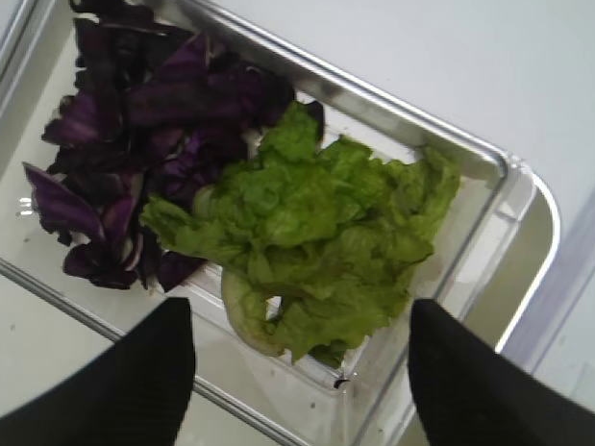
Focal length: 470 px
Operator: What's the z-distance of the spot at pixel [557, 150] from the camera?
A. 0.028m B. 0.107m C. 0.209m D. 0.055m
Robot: C
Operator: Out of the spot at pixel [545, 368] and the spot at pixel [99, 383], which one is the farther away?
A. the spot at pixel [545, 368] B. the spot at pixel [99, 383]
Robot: A
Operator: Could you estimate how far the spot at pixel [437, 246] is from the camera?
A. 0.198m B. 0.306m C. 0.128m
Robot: A
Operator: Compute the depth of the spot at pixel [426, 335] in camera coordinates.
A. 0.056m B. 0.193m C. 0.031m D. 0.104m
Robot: D
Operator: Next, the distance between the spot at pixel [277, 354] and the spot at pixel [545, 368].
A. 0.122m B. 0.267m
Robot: A
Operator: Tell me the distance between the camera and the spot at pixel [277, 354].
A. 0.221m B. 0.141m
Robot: A
